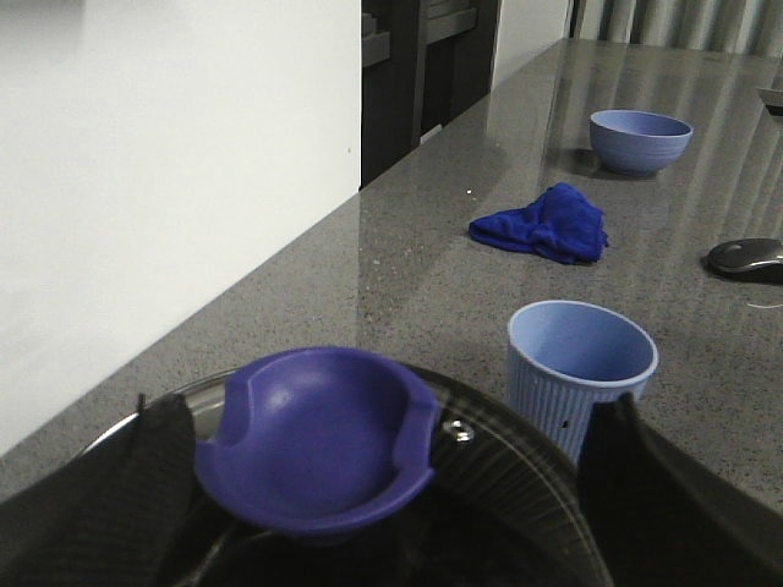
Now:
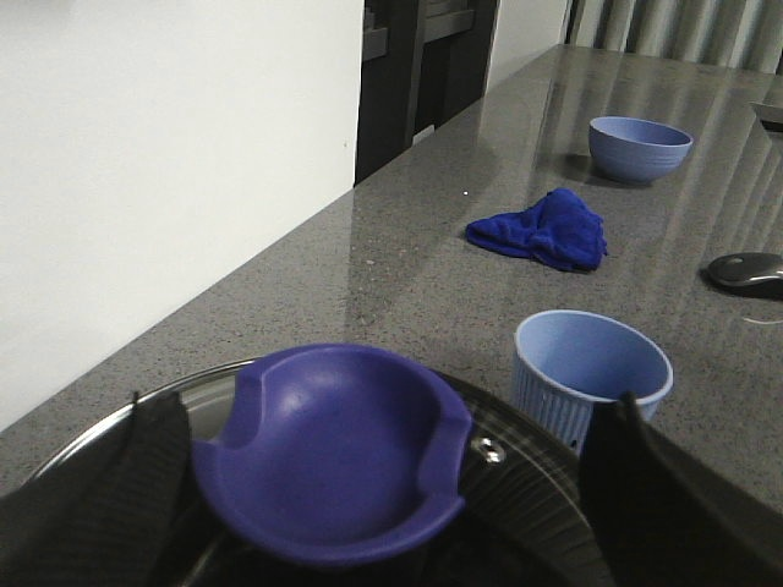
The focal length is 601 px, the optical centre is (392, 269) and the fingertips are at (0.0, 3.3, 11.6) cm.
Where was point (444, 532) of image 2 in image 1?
[418, 499]
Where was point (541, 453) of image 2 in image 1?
[508, 430]
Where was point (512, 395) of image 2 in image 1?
[507, 382]
